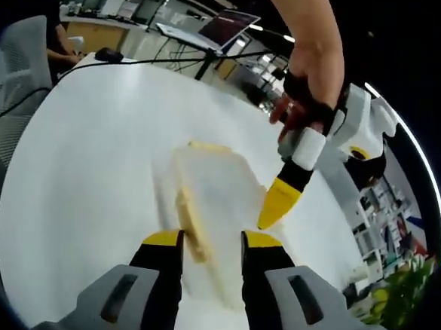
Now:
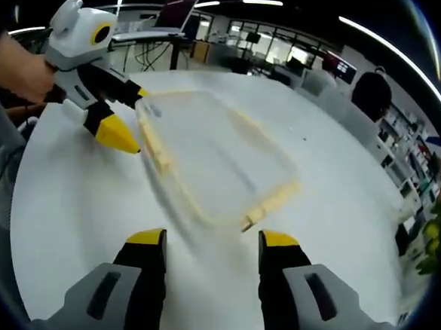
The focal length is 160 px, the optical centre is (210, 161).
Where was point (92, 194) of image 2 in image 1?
[105, 162]
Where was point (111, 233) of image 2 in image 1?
[113, 200]
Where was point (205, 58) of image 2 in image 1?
[227, 75]
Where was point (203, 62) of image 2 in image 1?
[224, 79]
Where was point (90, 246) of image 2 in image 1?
[91, 204]
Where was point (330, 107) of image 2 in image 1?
[322, 163]
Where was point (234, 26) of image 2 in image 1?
[265, 56]
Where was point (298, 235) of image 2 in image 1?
hidden
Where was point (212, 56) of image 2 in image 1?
[234, 76]
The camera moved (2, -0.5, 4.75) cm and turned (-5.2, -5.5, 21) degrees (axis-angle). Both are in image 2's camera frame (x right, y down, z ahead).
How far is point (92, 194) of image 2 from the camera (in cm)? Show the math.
In image 1: (105, 162)
Lens distortion: too large to triangulate
Estimated depth ≈ 13.9 cm
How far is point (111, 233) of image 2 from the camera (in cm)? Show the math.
In image 1: (113, 200)
Lens distortion: too large to triangulate
Estimated depth ≈ 11.8 cm
